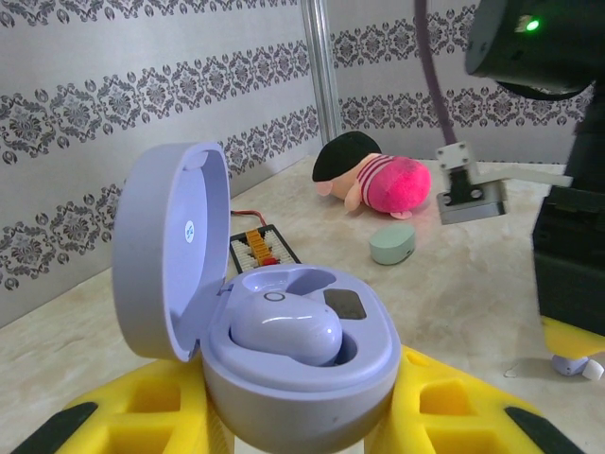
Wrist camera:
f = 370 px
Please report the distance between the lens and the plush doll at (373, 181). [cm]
48.9 centimetres

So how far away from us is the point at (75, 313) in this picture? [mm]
427 millimetres

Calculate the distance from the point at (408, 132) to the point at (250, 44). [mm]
360 millimetres

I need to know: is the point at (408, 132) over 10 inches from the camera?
yes

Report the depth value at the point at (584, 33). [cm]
17.9 centimetres

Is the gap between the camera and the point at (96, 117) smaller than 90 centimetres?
yes

